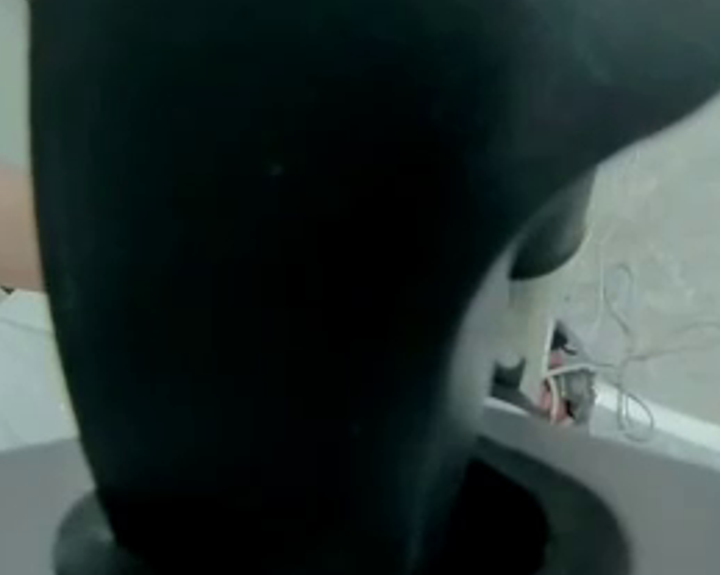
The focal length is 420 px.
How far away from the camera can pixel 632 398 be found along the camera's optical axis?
85.8 cm

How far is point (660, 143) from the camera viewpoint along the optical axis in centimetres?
117.8

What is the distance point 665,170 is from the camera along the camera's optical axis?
112.2cm

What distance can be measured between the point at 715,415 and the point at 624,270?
0.430 meters

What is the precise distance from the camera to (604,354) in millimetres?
954

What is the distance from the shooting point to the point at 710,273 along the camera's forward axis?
0.917 metres

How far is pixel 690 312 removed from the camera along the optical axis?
900mm

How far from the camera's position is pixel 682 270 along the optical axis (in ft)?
3.143

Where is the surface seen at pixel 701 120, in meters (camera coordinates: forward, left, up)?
(1.145, -1.205, 0.512)

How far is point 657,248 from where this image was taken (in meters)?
1.021

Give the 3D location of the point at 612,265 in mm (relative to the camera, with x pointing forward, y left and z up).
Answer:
(1055, -686, 35)

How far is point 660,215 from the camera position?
106.1cm

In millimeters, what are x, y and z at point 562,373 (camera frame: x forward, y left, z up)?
(594, -292, -134)
